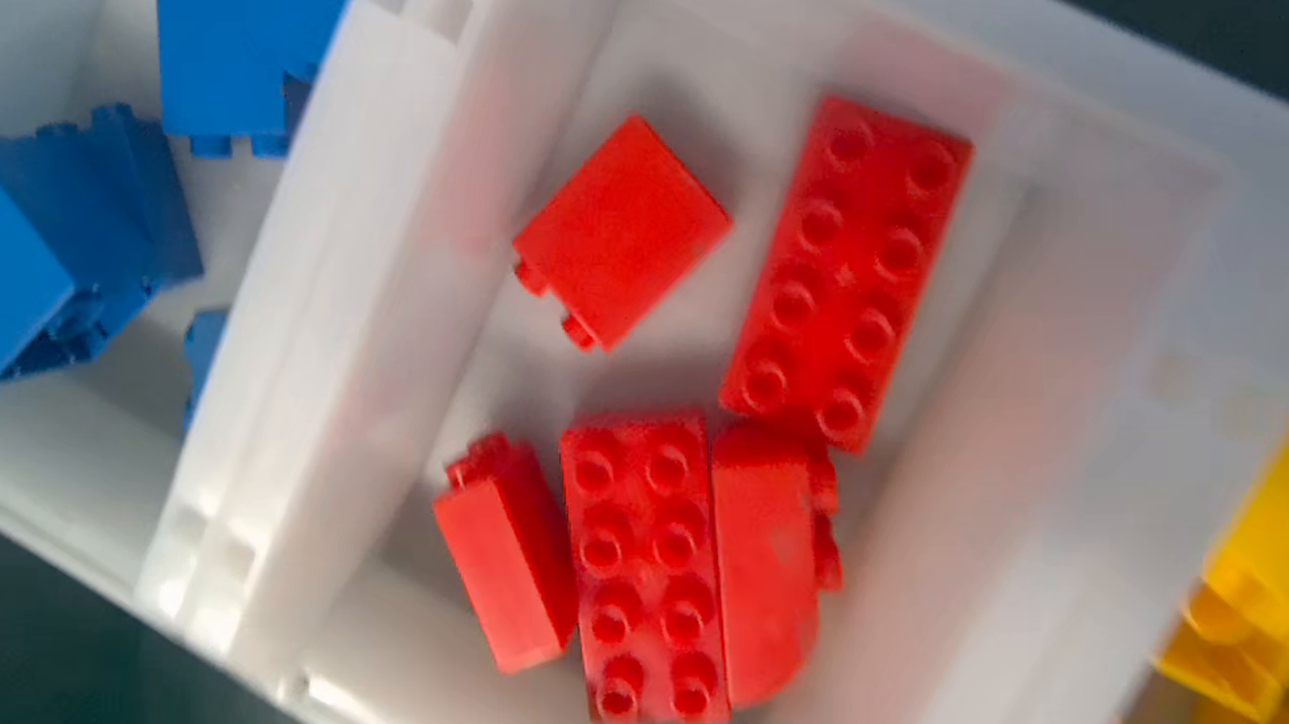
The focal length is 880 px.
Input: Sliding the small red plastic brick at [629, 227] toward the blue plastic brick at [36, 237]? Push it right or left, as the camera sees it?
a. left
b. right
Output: a
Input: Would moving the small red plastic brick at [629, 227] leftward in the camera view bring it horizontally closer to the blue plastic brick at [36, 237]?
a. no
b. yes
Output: b
